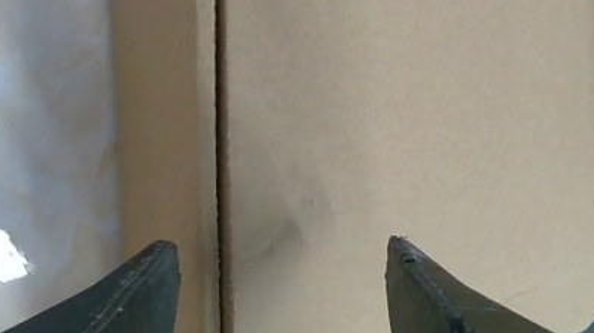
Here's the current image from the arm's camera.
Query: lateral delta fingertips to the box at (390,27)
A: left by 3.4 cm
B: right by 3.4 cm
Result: B
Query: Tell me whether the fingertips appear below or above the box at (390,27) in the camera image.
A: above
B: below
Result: B
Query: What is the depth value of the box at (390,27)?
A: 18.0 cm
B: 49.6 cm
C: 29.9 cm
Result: A
